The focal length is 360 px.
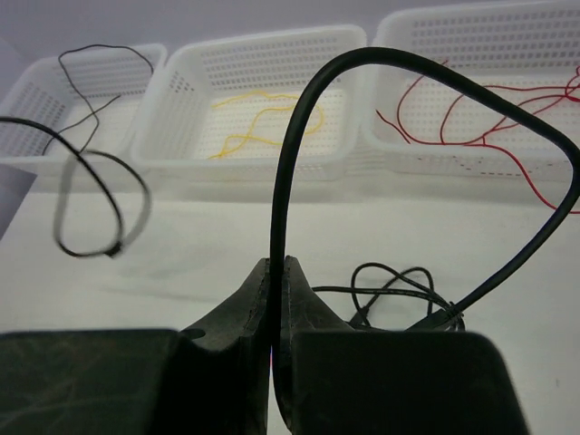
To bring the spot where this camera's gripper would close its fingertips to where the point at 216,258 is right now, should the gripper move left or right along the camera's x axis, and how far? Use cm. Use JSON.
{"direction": "left", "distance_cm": 10.9}

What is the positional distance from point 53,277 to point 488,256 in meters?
0.67

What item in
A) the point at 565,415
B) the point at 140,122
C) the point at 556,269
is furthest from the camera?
the point at 140,122

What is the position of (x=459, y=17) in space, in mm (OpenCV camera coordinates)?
(243, -293, 512)

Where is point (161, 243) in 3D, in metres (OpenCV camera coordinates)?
(-0.210, 0.038, 0.579)

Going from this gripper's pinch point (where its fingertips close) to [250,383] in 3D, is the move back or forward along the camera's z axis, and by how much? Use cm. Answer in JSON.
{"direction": "back", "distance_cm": 8.9}

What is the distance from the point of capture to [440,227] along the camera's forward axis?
48.0 centimetres

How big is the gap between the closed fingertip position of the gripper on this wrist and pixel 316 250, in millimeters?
362

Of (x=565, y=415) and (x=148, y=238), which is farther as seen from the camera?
(x=148, y=238)

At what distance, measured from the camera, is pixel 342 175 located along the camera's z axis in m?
0.54

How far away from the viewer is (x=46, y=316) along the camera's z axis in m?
0.57

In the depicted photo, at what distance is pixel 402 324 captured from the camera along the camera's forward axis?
0.43 metres

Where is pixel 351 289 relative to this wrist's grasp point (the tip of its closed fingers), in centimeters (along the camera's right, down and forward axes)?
(8.3, 7.2, 32.0)

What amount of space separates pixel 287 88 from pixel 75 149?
1.486 feet

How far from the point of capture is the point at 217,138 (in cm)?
64.9

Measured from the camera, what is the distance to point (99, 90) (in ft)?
2.51

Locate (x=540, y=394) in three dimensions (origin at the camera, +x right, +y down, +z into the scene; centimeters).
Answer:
(26.0, 18.3, 37.0)

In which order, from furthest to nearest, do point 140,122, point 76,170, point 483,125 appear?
point 76,170 → point 140,122 → point 483,125

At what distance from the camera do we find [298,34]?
0.57 m

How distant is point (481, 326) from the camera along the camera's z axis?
413mm

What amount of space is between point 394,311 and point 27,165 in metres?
0.66

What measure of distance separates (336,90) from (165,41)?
0.33 meters

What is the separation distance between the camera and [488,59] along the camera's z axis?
1.797 feet

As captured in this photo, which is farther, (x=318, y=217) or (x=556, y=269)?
(x=318, y=217)

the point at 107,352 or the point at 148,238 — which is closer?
the point at 107,352

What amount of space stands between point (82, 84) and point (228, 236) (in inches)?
20.36

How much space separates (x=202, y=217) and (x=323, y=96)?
0.30 metres
